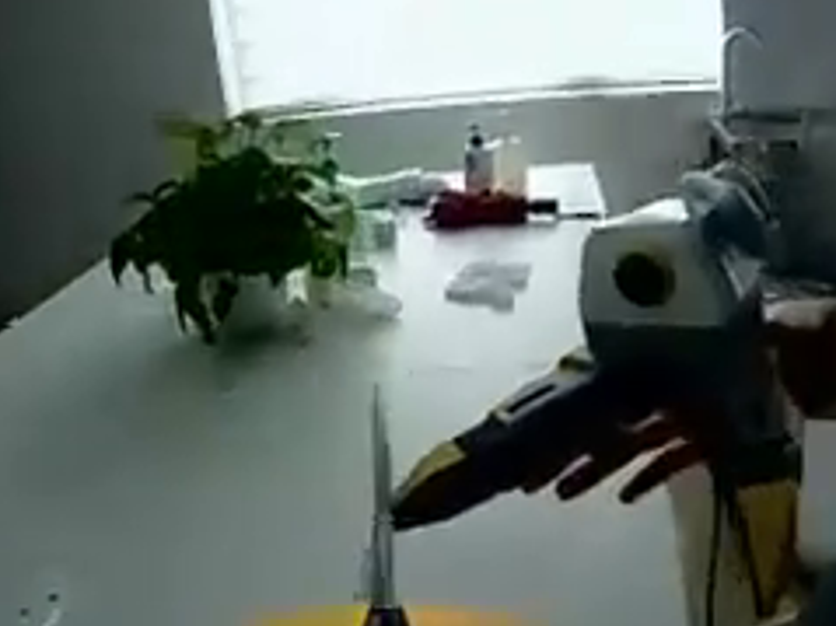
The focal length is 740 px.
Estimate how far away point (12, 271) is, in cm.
303.2
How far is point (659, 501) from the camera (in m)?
0.67
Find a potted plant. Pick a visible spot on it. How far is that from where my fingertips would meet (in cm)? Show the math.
Where the fingertips would meet: at (352, 553), depth ≈ 12.4 cm
Potted plant: at (257, 215), depth ≈ 107.6 cm
Ahead = object depth - fingertip depth = 107.6 - 12.4 = 95.2 cm
Right of the fingertips ≈ -15.9 cm
Down from the fingertips ≈ -13.0 cm
Total distance = sqrt(ahead^2 + right^2 + down^2) = sqrt(95.2^2 + (-15.9)^2 + (-13.0)^2) = 97.4 cm
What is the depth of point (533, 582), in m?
0.60
